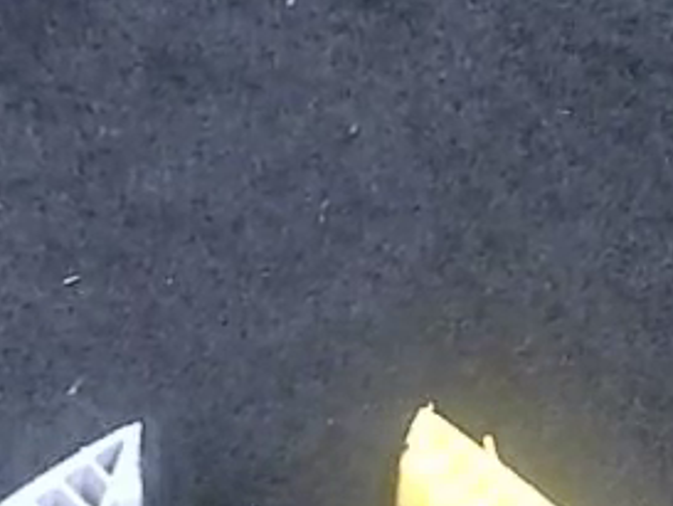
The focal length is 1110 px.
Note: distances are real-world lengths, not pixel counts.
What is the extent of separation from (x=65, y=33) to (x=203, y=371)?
4.9 centimetres

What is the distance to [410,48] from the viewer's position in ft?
0.545

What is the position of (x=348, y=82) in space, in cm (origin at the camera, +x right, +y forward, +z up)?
(0.2, 16.3, 2.5)

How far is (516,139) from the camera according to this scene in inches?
6.71

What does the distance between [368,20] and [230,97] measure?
0.079 ft

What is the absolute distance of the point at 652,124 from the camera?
178mm

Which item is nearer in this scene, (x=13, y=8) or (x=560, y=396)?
(x=13, y=8)

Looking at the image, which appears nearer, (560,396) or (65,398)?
(65,398)

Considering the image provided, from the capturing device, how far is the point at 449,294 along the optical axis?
0.543 feet

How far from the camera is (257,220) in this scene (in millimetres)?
157

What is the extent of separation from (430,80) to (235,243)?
38mm

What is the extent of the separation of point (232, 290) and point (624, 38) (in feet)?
0.243

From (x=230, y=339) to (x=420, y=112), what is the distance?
4.4 centimetres

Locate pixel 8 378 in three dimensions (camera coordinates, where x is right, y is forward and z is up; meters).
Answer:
(-0.043, 0.145, -0.017)

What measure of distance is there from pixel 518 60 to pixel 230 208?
0.051 m

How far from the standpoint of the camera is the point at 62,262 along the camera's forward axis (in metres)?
0.148

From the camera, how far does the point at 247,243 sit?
157mm

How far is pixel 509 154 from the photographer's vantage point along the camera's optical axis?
0.558ft

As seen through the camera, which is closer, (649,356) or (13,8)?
(13,8)

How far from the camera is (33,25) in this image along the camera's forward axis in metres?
0.149

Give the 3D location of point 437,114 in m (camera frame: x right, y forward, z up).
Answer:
(0.015, 0.167, 0.020)
